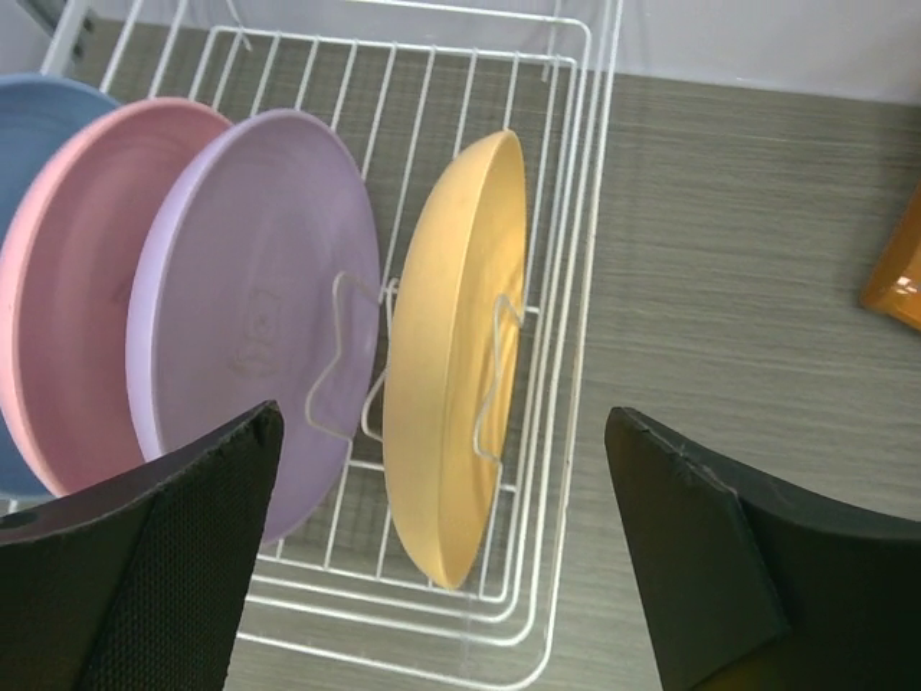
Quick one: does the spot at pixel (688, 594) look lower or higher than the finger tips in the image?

Lower.

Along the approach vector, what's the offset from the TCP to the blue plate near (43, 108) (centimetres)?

15.8 cm.

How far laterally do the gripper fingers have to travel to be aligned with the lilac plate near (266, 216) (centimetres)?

8.7 cm to the left.

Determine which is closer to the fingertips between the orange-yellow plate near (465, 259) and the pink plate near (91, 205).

The orange-yellow plate.

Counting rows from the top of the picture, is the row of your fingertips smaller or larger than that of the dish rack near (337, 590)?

Smaller.

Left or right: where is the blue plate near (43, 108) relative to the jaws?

Left.

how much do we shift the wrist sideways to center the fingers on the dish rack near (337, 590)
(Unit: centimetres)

7.1 cm to the left.

